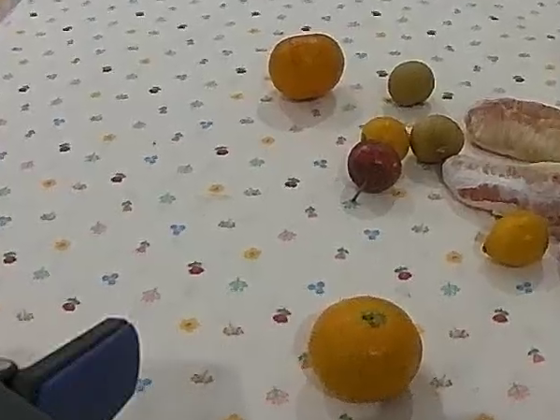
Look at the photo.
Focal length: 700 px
Query: How wide is the orange, for grasping purposes in mm?
Result: 41 mm
